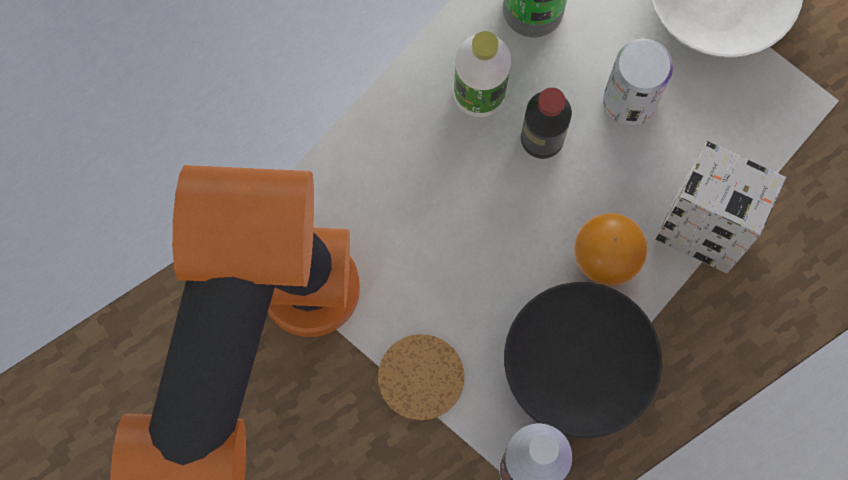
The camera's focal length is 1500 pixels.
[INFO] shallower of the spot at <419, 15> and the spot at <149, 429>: spot at <149, 429>
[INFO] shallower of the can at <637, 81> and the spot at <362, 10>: can at <637, 81>
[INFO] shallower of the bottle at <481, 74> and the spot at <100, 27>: bottle at <481, 74>
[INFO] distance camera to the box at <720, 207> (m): 1.61
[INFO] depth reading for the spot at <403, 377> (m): 1.73
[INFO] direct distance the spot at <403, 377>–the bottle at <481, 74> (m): 0.36
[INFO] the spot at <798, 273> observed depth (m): 1.77
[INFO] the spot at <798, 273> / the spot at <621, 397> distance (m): 0.26
